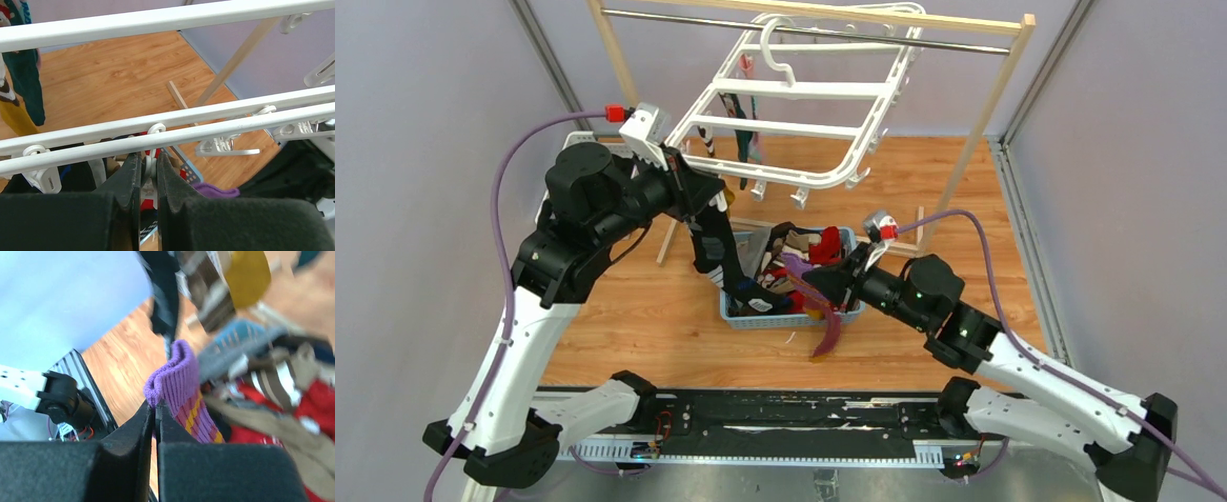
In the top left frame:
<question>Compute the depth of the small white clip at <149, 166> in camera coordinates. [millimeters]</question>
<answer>131 millimeters</answer>
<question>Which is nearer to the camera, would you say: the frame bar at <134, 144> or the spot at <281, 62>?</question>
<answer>the frame bar at <134, 144></answer>
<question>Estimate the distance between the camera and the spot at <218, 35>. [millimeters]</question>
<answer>906 millimeters</answer>
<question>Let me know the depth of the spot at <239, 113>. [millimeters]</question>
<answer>148 millimeters</answer>
